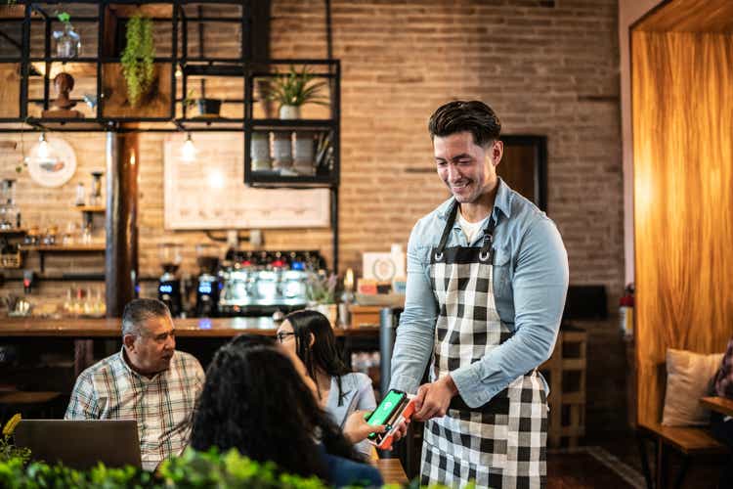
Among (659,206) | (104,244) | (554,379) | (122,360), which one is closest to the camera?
(122,360)

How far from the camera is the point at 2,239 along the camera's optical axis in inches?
284

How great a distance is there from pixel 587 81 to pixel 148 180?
435 centimetres

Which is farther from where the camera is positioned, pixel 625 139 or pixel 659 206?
pixel 625 139

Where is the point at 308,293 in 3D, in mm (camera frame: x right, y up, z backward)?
(-432, -367, -5512)

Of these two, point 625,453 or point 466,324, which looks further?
point 625,453

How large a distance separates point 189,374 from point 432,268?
4.50 ft

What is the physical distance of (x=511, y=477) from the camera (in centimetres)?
217

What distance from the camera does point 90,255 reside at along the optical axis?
7.23 metres

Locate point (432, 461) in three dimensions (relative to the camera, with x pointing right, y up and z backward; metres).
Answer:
(0.21, -0.69, -2.36)

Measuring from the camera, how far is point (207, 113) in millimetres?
5105

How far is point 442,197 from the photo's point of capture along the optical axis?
7.12 metres

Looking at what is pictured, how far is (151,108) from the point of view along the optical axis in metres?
5.02

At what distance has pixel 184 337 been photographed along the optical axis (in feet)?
16.0

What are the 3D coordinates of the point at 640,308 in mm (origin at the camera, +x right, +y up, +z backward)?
(1782, -416, -4816)

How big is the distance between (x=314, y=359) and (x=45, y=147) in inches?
154

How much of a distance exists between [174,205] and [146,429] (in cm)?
428

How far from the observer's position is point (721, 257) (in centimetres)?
487

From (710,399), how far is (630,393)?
315 centimetres

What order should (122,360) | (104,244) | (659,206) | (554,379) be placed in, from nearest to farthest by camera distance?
(122,360)
(659,206)
(554,379)
(104,244)

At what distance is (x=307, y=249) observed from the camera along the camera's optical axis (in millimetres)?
7082

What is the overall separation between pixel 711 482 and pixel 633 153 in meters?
2.17

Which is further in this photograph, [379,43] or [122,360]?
[379,43]
